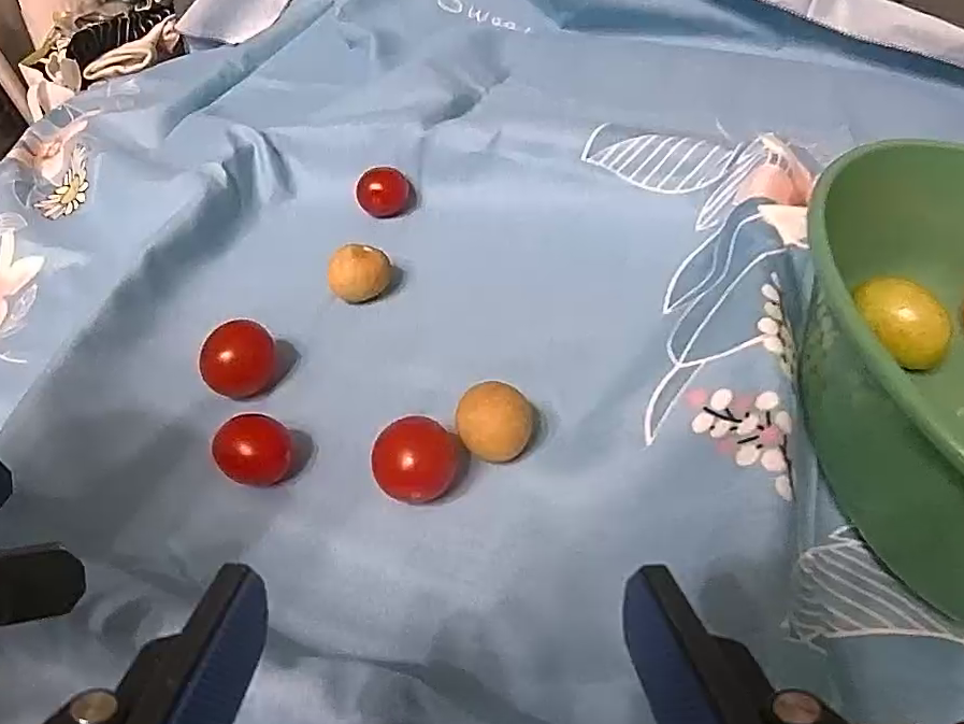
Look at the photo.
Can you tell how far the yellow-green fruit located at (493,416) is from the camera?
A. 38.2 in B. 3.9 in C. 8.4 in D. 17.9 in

C

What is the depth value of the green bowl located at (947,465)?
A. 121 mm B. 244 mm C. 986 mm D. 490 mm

A

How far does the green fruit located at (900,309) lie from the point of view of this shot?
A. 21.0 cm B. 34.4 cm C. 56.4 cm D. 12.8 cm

A

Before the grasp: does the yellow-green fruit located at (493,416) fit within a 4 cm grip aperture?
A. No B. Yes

B

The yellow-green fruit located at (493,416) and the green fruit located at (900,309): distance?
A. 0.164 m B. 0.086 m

A

